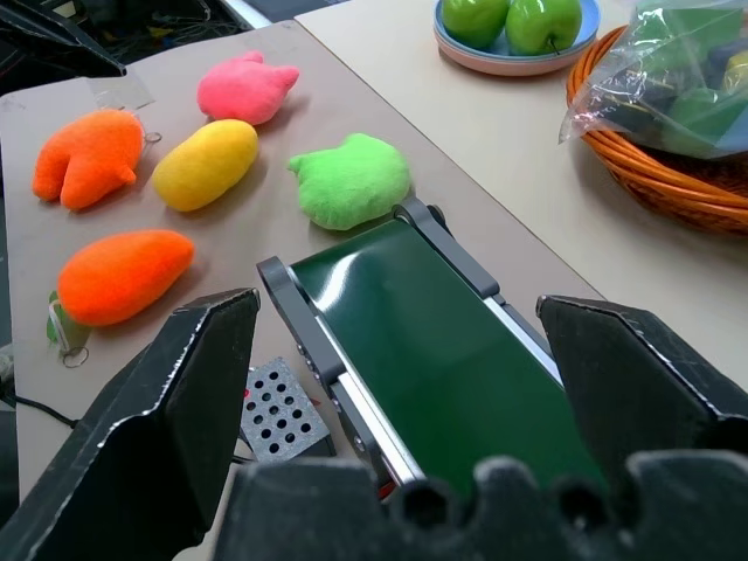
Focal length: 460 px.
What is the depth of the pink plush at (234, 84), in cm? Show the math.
Physical size ~ 8.1 cm
Endpoints: (207, 73), (282, 104)
Apparent size = sqrt((282 - 207)**2 + (104 - 73)**2) = 81 px
Distance = focal length * physical size / apparent size = 460 * 8.1 / 81 = 46.0 cm
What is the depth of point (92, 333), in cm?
32.9
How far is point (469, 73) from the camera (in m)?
0.532
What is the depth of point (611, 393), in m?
0.076
